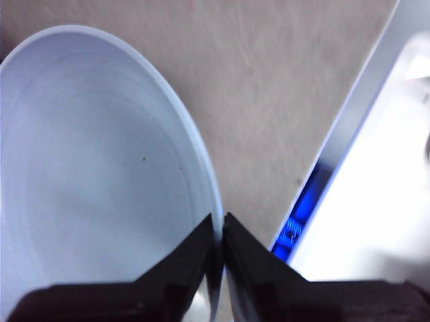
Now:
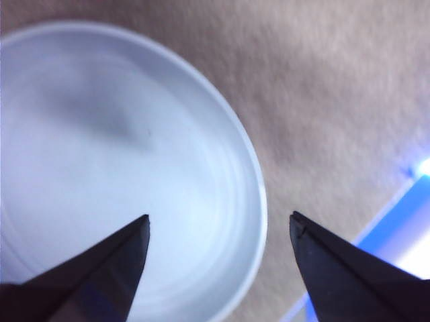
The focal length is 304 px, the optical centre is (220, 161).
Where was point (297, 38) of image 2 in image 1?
[245, 139]
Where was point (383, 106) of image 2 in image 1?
[284, 163]
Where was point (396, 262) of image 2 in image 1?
[307, 236]
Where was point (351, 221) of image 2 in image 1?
[282, 217]
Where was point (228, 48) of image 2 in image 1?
[217, 145]
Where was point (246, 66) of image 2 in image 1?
[225, 151]
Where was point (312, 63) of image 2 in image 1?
[252, 148]
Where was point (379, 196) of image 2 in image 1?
[291, 203]
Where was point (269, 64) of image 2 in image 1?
[235, 150]
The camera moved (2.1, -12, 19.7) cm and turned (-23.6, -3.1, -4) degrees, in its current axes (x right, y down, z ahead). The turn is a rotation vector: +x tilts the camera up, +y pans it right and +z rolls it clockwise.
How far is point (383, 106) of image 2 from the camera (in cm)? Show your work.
In image 1: (284, 163)
Lens distortion: small
With the camera's turn undone = (284, 163) rotated by (23.6, 3.1, 4) degrees = (312, 36)
Parallax in x = 312 − 383 = -71 px
Pixels from centre = 312 − 220 = 92 px
Depth = (focal length × move right − pixels from centre × move ahead) ÷ parallax = (304 × 2.1 − 92 × 19.7) ÷ (-71) = (638.4 − 1812.4) ÷ (-71) = -1174 ÷ (-71) = 16.5 cm
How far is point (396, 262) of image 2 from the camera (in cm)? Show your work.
In image 1: (307, 236)
Lens distortion: small
With the camera's turn undone = (307, 236) rotated by (23.6, 3.1, 4) degrees = (322, 116)
Parallax in y = 116 − 262 = -146 px
Pixels from centre = 116 − 161 = -45 px
Depth = (focal length × move down − pixels from centre × move ahead) ÷ parallax = (304 × (-12) − (-45) × 19.7) ÷ (-146) = (-3648 − (-886.5)) ÷ (-146) = -2761.5 ÷ (-146) = 18.9 cm
